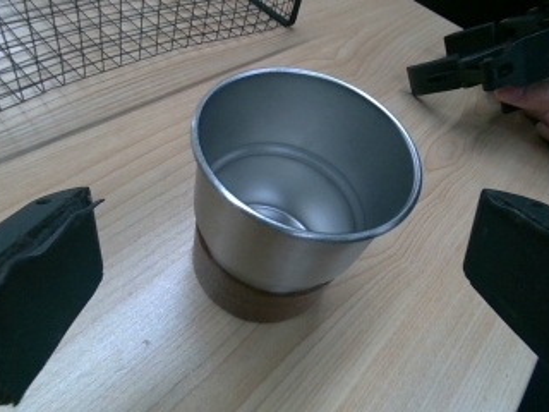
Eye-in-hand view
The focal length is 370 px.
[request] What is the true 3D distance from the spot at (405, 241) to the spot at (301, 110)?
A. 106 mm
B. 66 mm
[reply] A. 106 mm
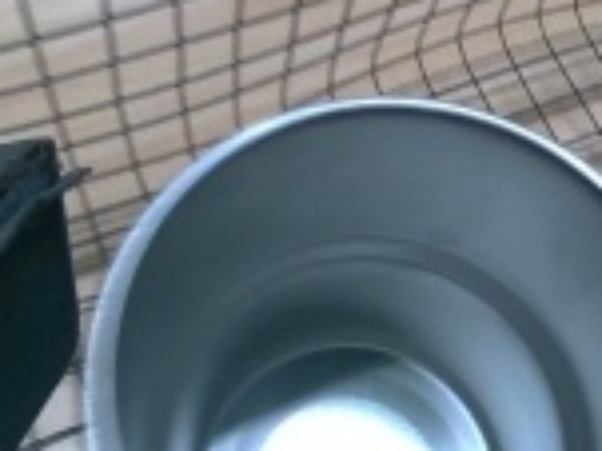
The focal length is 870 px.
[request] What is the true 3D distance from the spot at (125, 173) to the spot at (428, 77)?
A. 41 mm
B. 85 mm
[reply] B. 85 mm
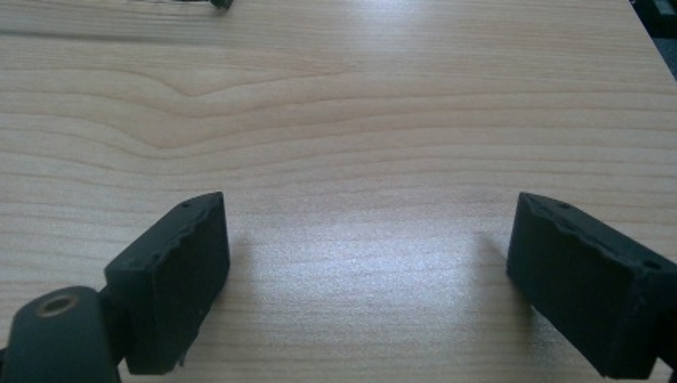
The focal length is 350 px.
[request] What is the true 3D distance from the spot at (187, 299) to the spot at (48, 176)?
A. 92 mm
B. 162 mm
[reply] A. 92 mm
